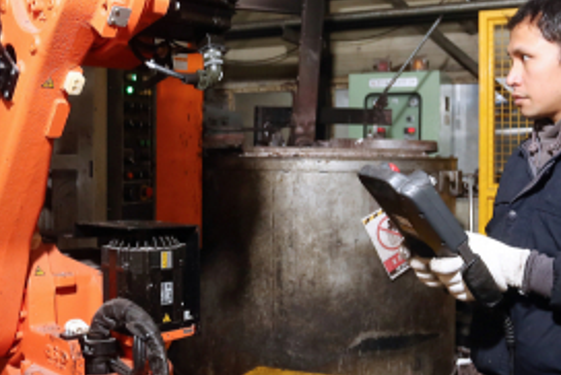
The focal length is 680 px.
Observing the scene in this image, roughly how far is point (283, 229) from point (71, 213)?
116 centimetres

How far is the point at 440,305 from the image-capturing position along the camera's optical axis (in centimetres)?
398

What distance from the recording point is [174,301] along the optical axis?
5.92ft

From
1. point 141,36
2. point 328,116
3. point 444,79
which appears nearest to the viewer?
point 141,36

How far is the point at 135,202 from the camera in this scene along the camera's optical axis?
11.5ft

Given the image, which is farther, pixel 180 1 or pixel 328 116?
pixel 328 116

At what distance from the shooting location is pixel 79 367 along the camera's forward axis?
1.73m

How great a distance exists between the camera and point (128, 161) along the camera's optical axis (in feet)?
11.4

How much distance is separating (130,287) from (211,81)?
1.90ft

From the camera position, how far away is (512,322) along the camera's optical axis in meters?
1.52

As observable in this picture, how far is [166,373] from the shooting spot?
1.65 meters

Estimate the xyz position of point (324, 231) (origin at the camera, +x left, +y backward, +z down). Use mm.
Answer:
(-234, -3731, 236)

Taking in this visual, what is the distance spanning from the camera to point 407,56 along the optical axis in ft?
19.3

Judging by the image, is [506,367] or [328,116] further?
[328,116]

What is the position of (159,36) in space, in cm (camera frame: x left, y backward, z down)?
(31, -170, -39)

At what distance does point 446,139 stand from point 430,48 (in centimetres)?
92

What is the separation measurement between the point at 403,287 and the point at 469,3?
262 centimetres

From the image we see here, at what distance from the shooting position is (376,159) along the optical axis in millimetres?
3650

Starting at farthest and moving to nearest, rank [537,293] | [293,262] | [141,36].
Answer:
1. [293,262]
2. [141,36]
3. [537,293]

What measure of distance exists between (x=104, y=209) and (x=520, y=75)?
235 cm

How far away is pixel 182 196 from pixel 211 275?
50 centimetres

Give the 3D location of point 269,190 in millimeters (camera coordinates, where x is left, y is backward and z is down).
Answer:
(70, -3762, 12)

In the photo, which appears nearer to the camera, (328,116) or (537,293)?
(537,293)
